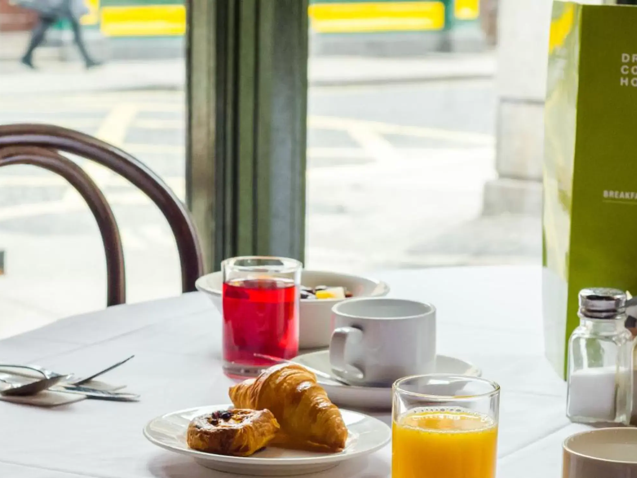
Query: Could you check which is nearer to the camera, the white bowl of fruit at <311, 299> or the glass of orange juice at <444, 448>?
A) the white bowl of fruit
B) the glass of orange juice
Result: B)
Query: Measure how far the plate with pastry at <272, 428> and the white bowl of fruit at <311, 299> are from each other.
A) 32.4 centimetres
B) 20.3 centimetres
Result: A)
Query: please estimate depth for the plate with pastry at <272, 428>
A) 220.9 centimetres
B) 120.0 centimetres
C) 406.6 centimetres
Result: B)
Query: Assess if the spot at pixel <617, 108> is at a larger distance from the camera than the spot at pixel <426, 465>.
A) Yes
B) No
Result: A)
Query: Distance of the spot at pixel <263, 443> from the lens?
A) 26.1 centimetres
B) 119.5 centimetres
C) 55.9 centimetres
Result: B)
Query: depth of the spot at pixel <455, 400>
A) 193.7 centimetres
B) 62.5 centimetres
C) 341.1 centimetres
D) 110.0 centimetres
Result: D)
